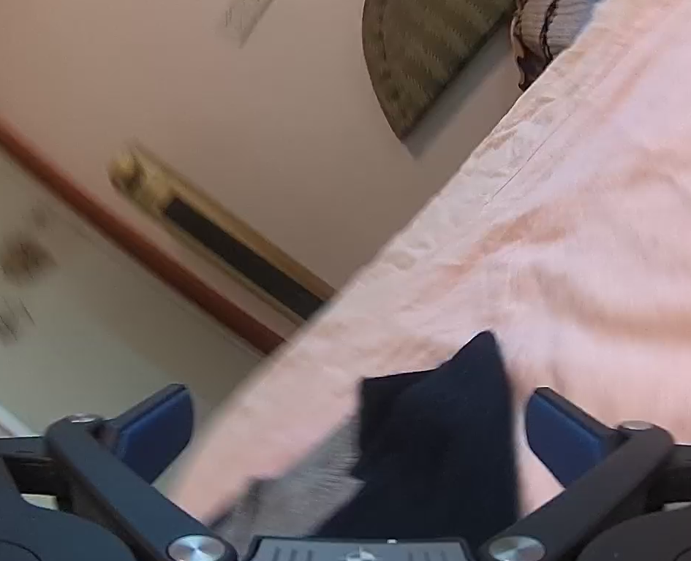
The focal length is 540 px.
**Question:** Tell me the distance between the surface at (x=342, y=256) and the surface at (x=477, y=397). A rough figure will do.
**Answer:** About 1.27 meters.

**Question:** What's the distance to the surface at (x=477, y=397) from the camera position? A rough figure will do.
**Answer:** About 0.22 meters.

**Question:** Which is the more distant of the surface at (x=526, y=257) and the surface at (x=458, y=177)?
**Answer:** The surface at (x=458, y=177).

